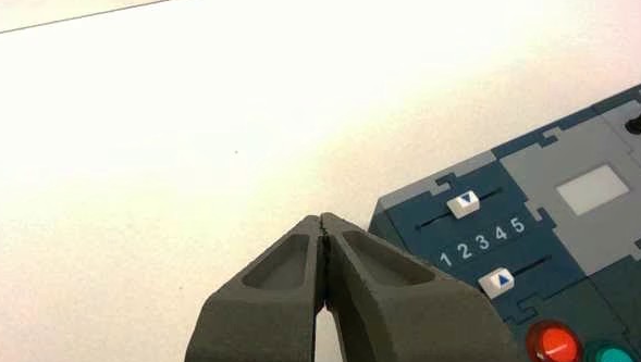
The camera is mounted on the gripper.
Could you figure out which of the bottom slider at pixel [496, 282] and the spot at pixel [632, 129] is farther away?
the spot at pixel [632, 129]

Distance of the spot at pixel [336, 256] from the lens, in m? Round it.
0.11m

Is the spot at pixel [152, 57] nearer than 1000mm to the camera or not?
yes

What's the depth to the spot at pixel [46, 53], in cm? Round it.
52cm

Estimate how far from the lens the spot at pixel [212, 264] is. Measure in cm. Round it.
42cm

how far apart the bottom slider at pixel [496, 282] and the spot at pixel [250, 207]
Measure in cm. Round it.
22cm

